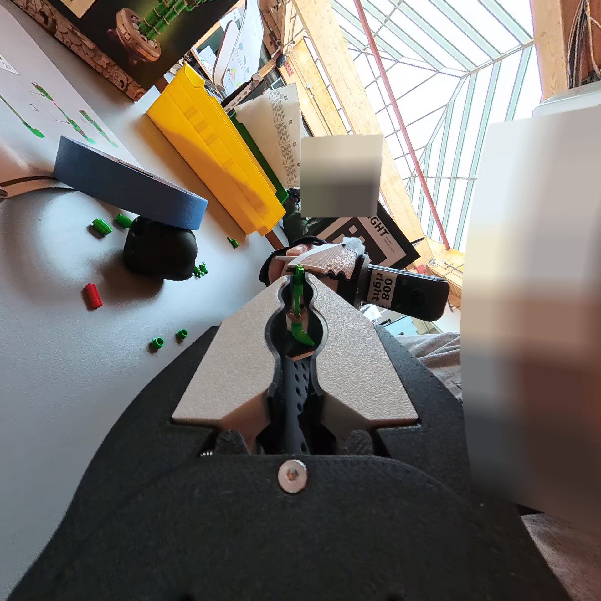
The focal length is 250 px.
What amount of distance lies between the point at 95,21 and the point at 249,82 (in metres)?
0.88

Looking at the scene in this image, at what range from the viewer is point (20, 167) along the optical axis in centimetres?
15.0

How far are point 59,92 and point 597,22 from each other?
2.98 m

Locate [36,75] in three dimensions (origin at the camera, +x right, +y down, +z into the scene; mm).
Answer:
(-230, -196, 220)

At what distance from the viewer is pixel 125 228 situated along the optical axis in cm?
21.5

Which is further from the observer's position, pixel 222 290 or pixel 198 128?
pixel 198 128

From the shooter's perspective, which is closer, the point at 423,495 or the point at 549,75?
the point at 423,495

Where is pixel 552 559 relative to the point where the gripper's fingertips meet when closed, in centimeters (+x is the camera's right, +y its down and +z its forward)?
(19.1, 21.0, 3.8)

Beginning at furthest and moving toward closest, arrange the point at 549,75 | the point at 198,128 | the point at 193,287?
the point at 549,75 > the point at 198,128 > the point at 193,287

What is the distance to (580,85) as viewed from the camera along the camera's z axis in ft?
5.81

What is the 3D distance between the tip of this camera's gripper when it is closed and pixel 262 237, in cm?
59.4

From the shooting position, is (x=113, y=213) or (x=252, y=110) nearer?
(x=113, y=213)

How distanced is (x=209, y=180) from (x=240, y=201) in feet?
0.22

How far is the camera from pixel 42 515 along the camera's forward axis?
0.288ft

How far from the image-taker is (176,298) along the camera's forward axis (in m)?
0.22

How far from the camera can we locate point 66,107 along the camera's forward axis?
0.771ft

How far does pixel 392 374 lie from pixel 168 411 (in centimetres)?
6.3

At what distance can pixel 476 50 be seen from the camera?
4.76 meters

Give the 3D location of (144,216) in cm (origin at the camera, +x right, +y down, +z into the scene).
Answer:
(-10.3, -5.5, 16.7)

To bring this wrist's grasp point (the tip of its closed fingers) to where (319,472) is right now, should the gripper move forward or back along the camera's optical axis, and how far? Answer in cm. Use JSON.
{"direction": "back", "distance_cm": 10.2}

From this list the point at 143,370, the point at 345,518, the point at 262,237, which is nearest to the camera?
the point at 345,518

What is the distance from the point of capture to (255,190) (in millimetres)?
508

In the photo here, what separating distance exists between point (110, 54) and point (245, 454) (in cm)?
50.6

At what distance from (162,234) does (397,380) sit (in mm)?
181

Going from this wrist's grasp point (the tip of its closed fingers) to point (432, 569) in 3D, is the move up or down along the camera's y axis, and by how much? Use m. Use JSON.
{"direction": "down", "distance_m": 0.056}

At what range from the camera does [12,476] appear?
0.285ft

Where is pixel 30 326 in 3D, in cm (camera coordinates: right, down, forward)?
(-12.4, 1.2, 11.6)
